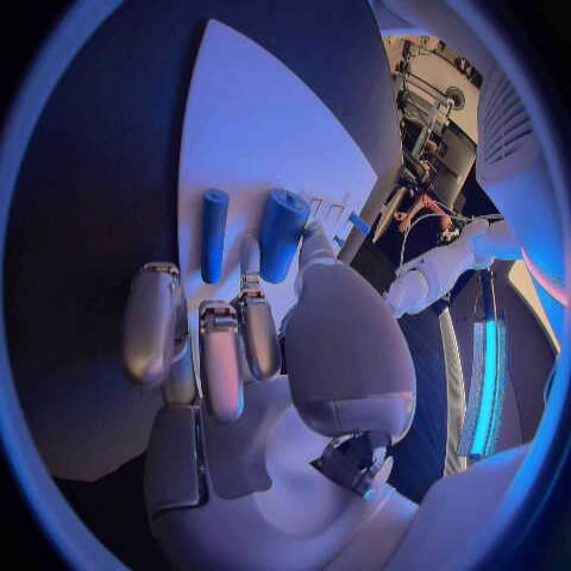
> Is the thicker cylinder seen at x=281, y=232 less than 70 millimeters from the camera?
no
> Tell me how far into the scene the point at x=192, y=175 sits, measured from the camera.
roughly 69 millimeters
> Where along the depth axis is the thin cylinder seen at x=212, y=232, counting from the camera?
roughly 83 millimeters
